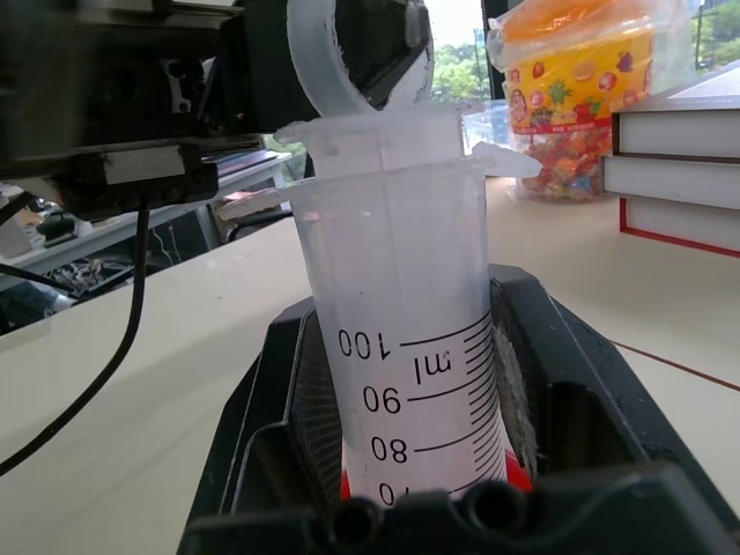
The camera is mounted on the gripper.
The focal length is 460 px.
1. Range to the syringe at (399, 313)? (in m) No need to be exact.
0.07 meters
2. Need depth of the point at (341, 104) from the camera. (in m) No need to be exact.
0.08 meters
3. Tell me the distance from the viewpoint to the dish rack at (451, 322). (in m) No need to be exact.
not in view
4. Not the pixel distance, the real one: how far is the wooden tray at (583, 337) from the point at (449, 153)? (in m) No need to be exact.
wooden tray not found
